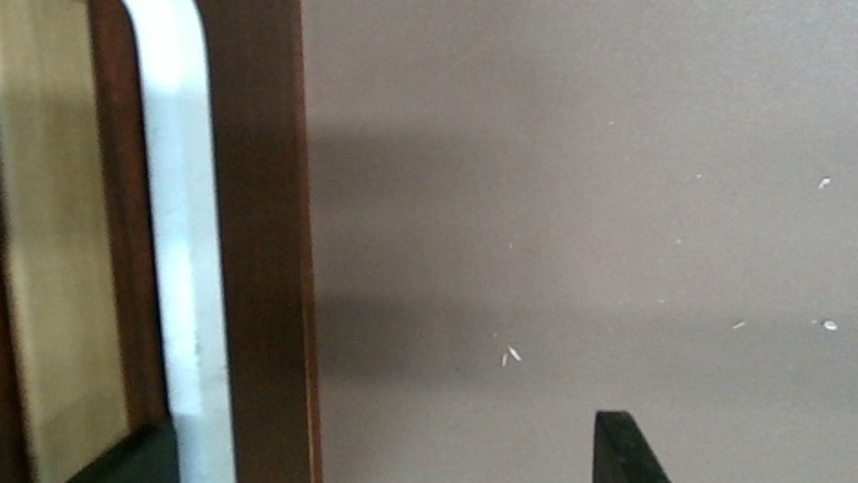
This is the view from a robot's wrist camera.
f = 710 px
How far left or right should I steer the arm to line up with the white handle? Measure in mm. 38 millimeters to the left.
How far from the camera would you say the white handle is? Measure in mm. Around 130 millimeters.
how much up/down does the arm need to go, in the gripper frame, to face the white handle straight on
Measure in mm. 94 millimeters up.
